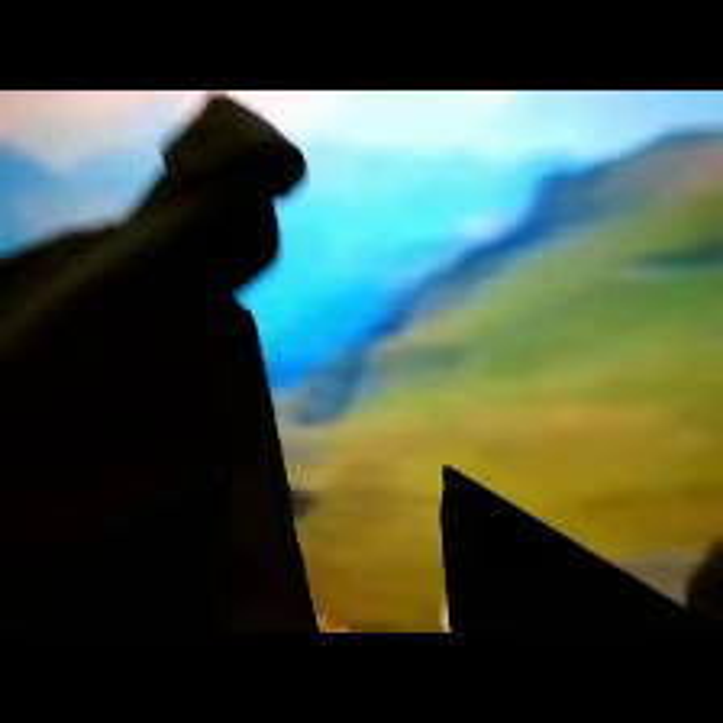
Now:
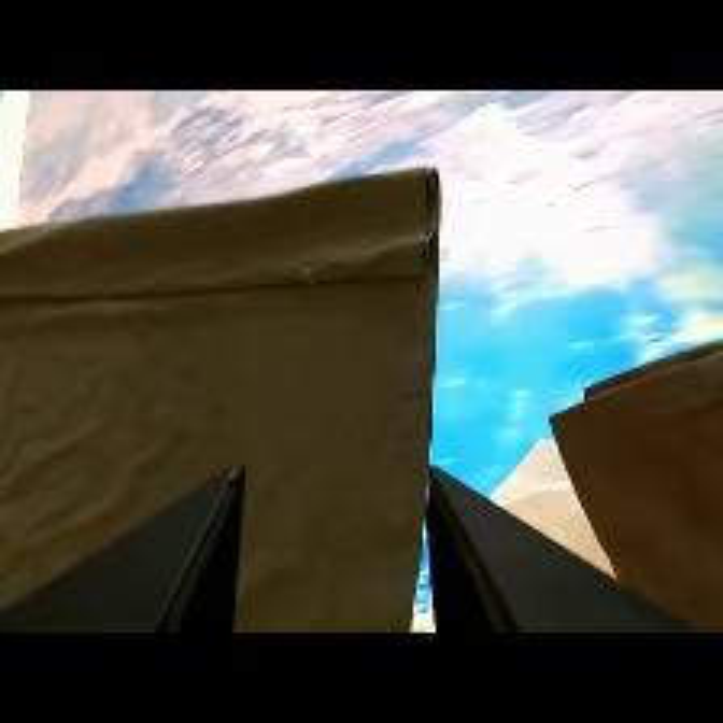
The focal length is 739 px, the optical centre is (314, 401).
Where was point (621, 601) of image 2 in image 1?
on the gripper
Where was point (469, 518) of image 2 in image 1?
on the gripper
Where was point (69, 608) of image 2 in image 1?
on the gripper
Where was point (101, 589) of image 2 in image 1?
on the gripper
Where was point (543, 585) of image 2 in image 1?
on the gripper
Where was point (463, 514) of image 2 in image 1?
on the gripper
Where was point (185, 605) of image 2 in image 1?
on the gripper
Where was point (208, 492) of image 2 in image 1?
on the gripper
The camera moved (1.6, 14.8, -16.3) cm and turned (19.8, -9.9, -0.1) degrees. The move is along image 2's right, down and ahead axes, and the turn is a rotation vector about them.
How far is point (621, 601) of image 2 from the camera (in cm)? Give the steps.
In image 1: it moves with the camera, so can't triangulate
Depth by eye ≈ 10.6 cm
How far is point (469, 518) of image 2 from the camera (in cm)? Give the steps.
In image 1: it moves with the camera, so can't triangulate
Depth by eye ≈ 13.6 cm
